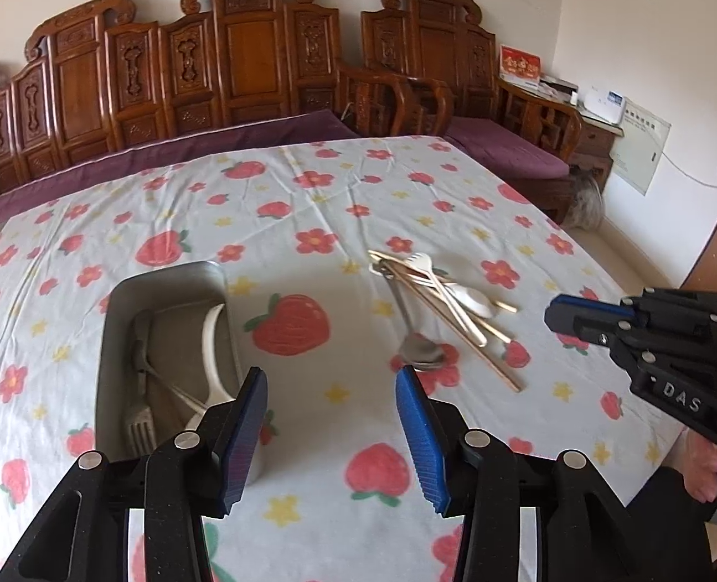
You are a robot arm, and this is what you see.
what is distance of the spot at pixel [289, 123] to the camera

108.3 centimetres.

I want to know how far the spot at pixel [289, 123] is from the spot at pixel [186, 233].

83.1 centimetres.

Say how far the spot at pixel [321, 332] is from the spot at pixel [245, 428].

24.2 centimetres.

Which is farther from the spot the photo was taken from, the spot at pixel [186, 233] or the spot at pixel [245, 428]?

The spot at pixel [186, 233].

